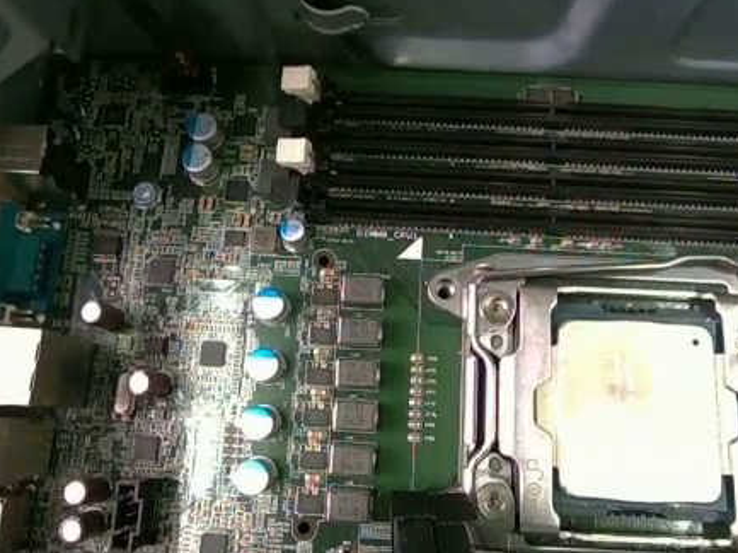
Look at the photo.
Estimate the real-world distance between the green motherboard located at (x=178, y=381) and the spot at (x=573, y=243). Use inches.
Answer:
My estimate is 4 inches.
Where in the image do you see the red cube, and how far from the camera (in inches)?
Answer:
I don't see the red cube anywhere in the frame.
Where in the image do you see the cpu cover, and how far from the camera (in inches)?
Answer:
(x=517, y=398), 7 inches
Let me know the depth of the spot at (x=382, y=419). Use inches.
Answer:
7 inches or so.
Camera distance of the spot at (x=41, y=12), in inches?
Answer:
Maybe 5 inches.
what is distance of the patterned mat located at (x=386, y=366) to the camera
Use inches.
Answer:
I don't see the patterned mat anywhere in the frame.
